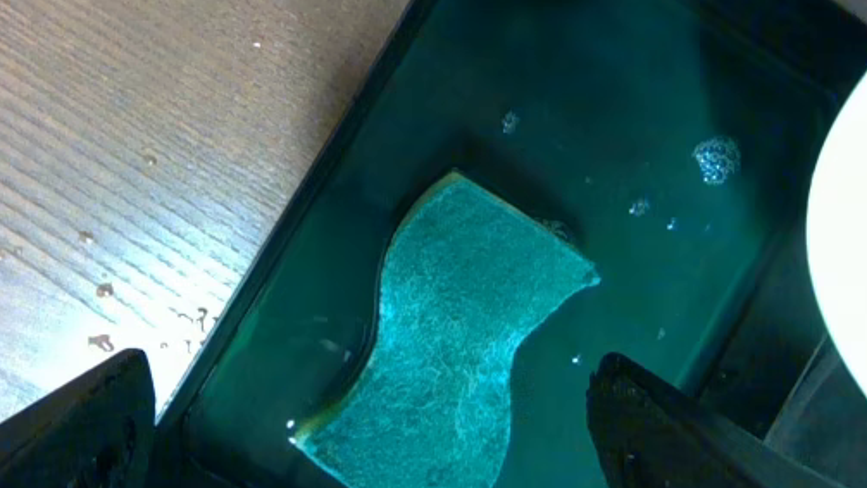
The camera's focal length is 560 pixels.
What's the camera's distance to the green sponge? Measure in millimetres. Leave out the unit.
198
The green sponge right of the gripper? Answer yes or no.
yes
